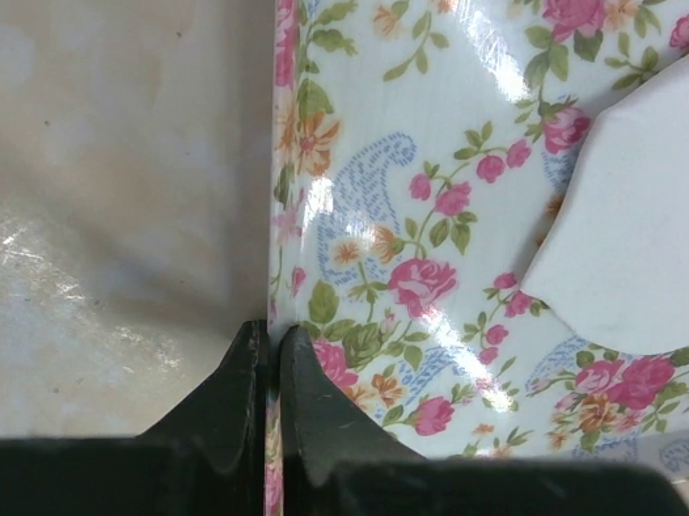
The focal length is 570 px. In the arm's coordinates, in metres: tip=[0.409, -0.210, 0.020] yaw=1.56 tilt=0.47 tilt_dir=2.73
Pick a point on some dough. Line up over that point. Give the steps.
Dough: at (681, 232)
Going straight down, the gripper lands at: (271, 338)
Error right in the image ≈ 0.118 m
Error up in the image ≈ 0.023 m
Image right, in the arm's axes = (cos(yaw), sin(yaw)) = (cos(1.56), sin(1.56)) = (0.011, 1.000)
Image up, in the arm's axes = (-sin(yaw), cos(yaw)) = (-1.000, 0.011)
Move = error right * image right + error up * image up = 0.118 * (0.011, 1.000) + 0.023 * (-1.000, 0.011) = (-0.022, 0.118) m
New position = tip + move = (0.409, -0.210) + (-0.022, 0.118) = (0.387, -0.092) m
Length of the move = sqrt((-0.022)^2 + 0.118^2) = 0.120 m
Lined up already (within 0.02 m)? 0.120 >= 0.02, so no
